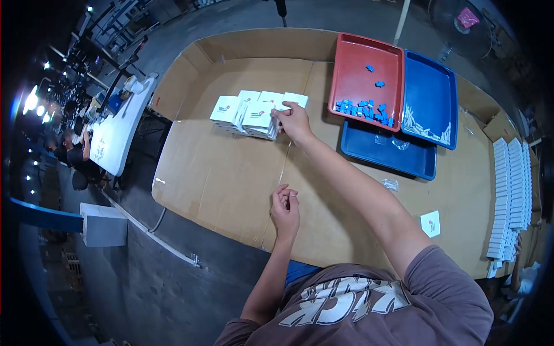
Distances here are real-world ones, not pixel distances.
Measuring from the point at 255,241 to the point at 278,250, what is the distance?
117 millimetres

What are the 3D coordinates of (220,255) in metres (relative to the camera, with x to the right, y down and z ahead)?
(-0.514, 0.649, 1.318)

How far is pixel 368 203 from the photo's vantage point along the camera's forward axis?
0.331m

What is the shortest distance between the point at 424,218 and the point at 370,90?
0.450m

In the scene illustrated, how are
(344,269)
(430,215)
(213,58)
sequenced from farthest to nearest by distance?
(213,58) → (430,215) → (344,269)

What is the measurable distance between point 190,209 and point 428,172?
2.796ft

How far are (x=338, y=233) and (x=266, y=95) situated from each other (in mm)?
525

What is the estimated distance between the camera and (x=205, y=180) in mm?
612

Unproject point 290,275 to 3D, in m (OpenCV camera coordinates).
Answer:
(0.030, 0.331, 0.535)

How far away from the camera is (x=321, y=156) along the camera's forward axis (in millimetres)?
387

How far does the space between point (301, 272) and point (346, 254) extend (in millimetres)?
157

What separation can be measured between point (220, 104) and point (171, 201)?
1.467ft

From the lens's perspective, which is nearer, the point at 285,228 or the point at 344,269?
the point at 344,269

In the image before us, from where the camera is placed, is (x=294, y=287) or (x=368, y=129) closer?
(x=294, y=287)

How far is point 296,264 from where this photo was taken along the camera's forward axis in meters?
0.522

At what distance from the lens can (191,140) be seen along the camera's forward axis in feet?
2.146

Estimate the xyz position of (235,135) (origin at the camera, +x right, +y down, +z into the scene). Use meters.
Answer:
(-0.170, -0.156, 0.623)

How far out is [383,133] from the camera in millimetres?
526

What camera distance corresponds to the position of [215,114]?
48.7 cm

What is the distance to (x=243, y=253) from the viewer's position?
1303mm

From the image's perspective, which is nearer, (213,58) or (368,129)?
(368,129)

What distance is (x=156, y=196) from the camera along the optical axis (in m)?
0.656

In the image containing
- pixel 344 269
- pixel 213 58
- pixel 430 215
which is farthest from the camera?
pixel 213 58
